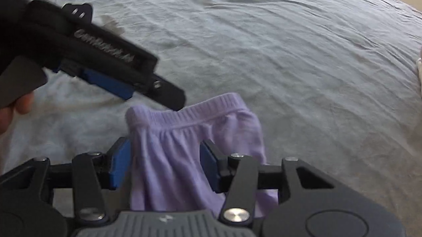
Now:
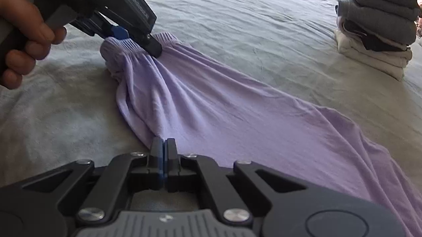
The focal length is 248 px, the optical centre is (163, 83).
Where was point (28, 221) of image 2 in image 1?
on the gripper
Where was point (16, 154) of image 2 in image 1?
out of view
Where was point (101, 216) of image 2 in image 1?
on the gripper
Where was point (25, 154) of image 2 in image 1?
out of view
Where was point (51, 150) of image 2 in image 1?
out of view
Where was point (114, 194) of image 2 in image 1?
on the gripper
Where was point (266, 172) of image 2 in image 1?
on the gripper
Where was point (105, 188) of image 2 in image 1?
on the gripper
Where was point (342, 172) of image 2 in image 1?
out of view
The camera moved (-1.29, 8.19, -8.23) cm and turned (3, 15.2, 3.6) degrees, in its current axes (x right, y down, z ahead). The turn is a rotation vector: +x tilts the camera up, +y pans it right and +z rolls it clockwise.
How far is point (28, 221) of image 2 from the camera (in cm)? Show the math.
In image 1: it moves with the camera, so can't triangulate
Estimated depth ≈ 4.8 cm
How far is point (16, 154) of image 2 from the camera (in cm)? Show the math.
In image 1: out of view, so can't triangulate
Estimated depth ≈ 16.1 cm
